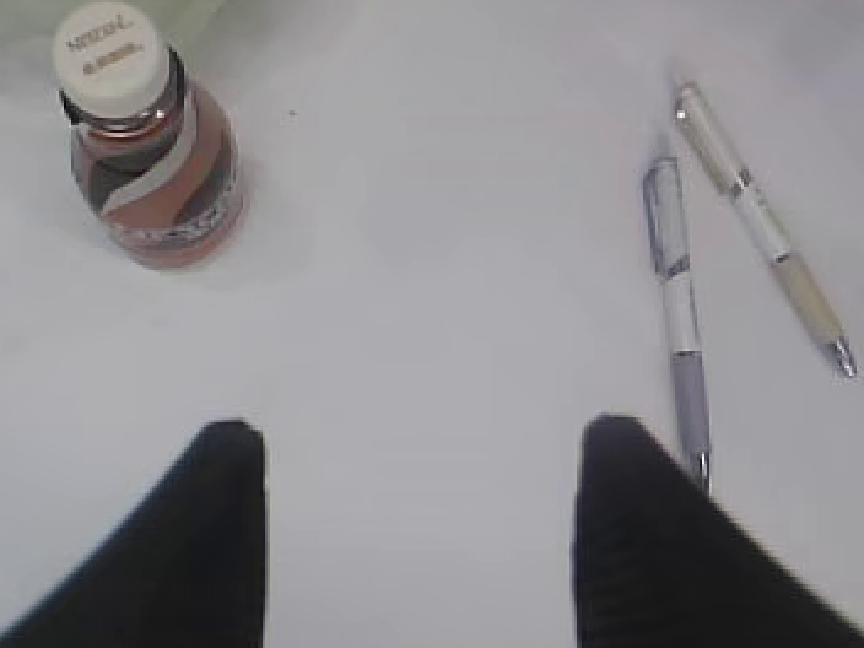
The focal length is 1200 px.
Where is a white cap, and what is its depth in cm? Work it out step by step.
Location: (111, 55)
Edge pixels: (76, 13), (144, 110)
Size in the image = √((144 - 76)² + (110 - 13)²) = 118 px
Actual size ≈ 3.3 cm
Depth = focal length × actual size / size in the image = 1200 × 3.3 / 118 = 33.6 cm
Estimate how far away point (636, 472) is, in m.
0.10
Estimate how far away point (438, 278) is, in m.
0.50
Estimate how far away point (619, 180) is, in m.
0.52
